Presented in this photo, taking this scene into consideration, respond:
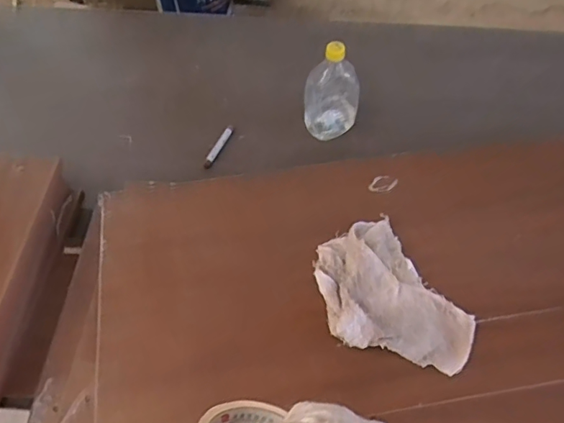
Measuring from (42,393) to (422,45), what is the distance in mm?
932

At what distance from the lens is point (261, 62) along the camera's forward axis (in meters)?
1.020

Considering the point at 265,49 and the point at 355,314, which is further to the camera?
the point at 265,49

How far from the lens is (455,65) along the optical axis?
3.459 ft

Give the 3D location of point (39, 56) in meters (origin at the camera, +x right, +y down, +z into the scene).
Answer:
(-0.512, -0.329, 1.073)

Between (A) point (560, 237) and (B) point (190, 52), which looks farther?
(B) point (190, 52)

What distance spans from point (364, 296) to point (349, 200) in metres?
0.175

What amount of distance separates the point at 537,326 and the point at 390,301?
8.21 inches

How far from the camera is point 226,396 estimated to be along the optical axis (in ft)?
2.153

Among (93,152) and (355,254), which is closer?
(355,254)

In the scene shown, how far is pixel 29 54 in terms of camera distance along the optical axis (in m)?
1.074

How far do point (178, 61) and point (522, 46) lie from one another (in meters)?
0.710

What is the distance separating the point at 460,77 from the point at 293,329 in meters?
0.694

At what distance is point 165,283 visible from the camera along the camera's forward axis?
725 mm

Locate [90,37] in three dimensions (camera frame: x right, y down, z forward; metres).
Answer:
(-0.419, -0.381, 1.105)

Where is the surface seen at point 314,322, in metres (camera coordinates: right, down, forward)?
(0.045, 0.152, 0.679)

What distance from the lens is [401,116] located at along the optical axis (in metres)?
1.084

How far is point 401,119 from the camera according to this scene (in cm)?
108.7

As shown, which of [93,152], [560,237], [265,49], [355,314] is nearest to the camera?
[355,314]

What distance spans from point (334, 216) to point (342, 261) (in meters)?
0.088

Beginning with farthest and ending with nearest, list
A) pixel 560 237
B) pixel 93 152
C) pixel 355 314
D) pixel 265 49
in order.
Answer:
pixel 265 49, pixel 93 152, pixel 560 237, pixel 355 314

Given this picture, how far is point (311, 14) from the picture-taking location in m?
1.973

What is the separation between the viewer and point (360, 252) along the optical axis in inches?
27.62
